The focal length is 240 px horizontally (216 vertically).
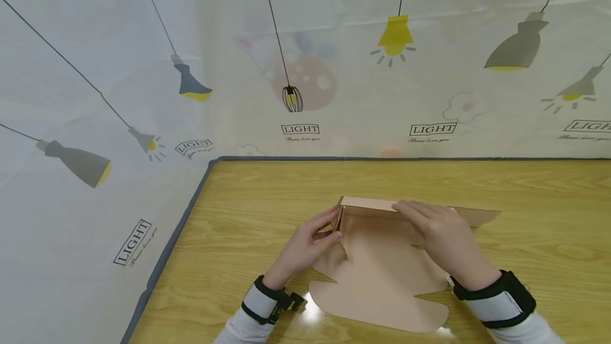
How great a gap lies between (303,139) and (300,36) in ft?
0.85

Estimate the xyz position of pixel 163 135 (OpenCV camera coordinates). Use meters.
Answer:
(-0.319, -0.094, 0.541)

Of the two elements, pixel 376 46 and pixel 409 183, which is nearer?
pixel 376 46

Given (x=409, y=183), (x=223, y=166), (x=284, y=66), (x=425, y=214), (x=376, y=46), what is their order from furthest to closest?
(x=223, y=166)
(x=409, y=183)
(x=284, y=66)
(x=376, y=46)
(x=425, y=214)

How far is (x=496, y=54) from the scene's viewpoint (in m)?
0.38

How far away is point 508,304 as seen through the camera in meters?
0.30

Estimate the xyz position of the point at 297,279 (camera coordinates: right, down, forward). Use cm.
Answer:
(-1.5, 23.8, 47.9)

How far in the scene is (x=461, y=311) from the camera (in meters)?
0.41

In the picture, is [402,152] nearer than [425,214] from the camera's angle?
No

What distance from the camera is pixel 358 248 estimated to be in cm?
49.5

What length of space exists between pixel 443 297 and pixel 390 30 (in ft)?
1.65

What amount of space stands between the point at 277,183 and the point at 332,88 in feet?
0.99

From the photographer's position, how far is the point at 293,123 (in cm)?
56.4

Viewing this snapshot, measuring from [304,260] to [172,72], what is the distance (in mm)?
445

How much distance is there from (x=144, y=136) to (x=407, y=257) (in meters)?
0.60

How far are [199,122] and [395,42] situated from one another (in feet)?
1.43

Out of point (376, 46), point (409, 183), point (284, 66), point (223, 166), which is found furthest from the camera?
point (223, 166)

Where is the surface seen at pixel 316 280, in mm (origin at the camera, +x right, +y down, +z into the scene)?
(23, 235, 470)

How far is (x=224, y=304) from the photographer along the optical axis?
1.558ft

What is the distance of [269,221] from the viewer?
0.57 metres

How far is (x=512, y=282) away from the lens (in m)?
0.31

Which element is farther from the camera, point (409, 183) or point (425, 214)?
point (409, 183)

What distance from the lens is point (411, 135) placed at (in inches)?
21.06
